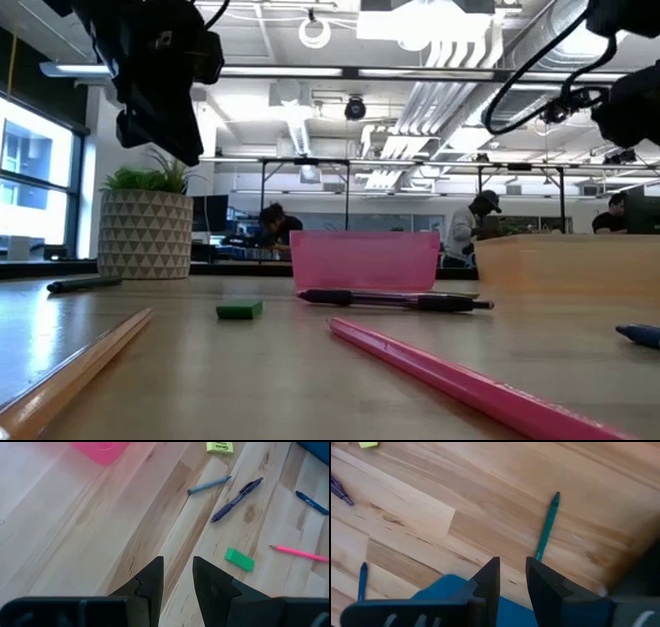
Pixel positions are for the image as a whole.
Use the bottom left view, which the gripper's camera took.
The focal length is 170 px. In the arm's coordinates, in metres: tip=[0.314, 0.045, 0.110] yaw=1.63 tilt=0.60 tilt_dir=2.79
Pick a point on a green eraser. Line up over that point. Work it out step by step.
Green eraser: at (240, 560)
Spot straight below the gripper: (149, 567)
Error right in the image ~ 0.146 m
Error up in the image ~ 0.010 m
Image right, in the arm's axes = (cos(yaw), sin(yaw)) = (cos(1.63), sin(1.63)) = (-0.059, 0.998)
Image up, in the arm's axes = (-sin(yaw), cos(yaw)) = (-0.998, -0.059)
Move = error right * image right + error up * image up = 0.146 * (-0.059, 0.998) + 0.010 * (-0.998, -0.059) = (-0.019, 0.145) m
New position = tip + move = (0.314, 0.045) + (-0.019, 0.145) = (0.295, 0.190) m
Distance to move = sqrt((-0.019)**2 + 0.145**2) = 0.146 m
Lined up before moving (within 0.02 m)? 0.146 >= 0.02, so no
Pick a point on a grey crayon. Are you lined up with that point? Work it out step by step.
Grey crayon: at (209, 485)
Spot straight below the gripper: (149, 567)
Error right in the image ~ 0.097 m
Error up in the image ~ 0.132 m
Image right, in the arm's axes = (cos(yaw), sin(yaw)) = (cos(1.63), sin(1.63)) = (-0.059, 0.998)
Image up, in the arm's axes = (-sin(yaw), cos(yaw)) = (-0.998, -0.059)
Move = error right * image right + error up * image up = 0.097 * (-0.059, 0.998) + 0.132 * (-0.998, -0.059) = (-0.137, 0.089) m
New position = tip + move = (0.314, 0.045) + (-0.137, 0.089) = (0.177, 0.134) m
Distance to move = sqrt((-0.137)**2 + 0.089**2) = 0.163 m
Lined up (within 0.02 m)? 0.163 >= 0.02, so no
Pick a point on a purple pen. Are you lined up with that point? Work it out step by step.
Purple pen: at (236, 500)
Spot straight below the gripper: (149, 567)
Error right in the image ~ 0.143 m
Error up in the image ~ 0.109 m
Image right, in the arm's axes = (cos(yaw), sin(yaw)) = (cos(1.63), sin(1.63)) = (-0.059, 0.998)
Image up, in the arm's axes = (-sin(yaw), cos(yaw)) = (-0.998, -0.059)
Move = error right * image right + error up * image up = 0.143 * (-0.059, 0.998) + 0.109 * (-0.998, -0.059) = (-0.117, 0.136) m
New position = tip + move = (0.314, 0.045) + (-0.117, 0.136) = (0.197, 0.181) m
Distance to move = sqrt((-0.117)**2 + 0.136**2) = 0.179 m
Lined up (within 0.02 m)? 0.179 >= 0.02, so no
